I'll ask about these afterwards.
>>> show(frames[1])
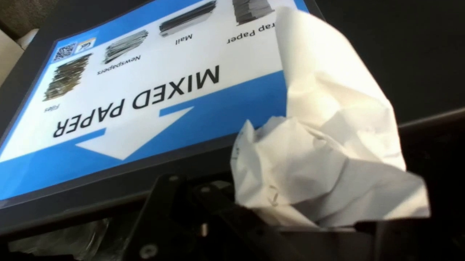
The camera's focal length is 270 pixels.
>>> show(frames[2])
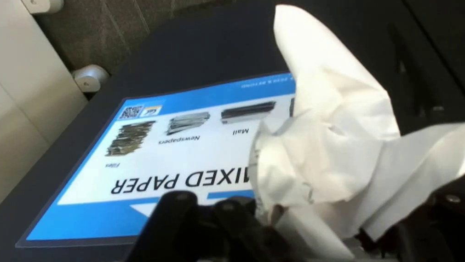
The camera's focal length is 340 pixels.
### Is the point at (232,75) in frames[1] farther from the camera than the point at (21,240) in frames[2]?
no

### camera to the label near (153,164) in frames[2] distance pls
32.8 cm

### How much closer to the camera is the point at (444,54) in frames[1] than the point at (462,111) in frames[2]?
12.6 cm

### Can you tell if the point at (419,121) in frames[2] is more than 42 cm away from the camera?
no

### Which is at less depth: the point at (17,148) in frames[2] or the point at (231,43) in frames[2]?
the point at (231,43) in frames[2]

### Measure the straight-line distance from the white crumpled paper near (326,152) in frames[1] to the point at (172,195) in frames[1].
7.0 cm

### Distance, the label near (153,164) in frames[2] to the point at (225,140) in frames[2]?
7.3 cm

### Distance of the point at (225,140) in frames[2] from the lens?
32.4 cm

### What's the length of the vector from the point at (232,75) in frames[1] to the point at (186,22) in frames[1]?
9.9 cm

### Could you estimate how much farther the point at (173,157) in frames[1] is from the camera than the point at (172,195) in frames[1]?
4.8 cm

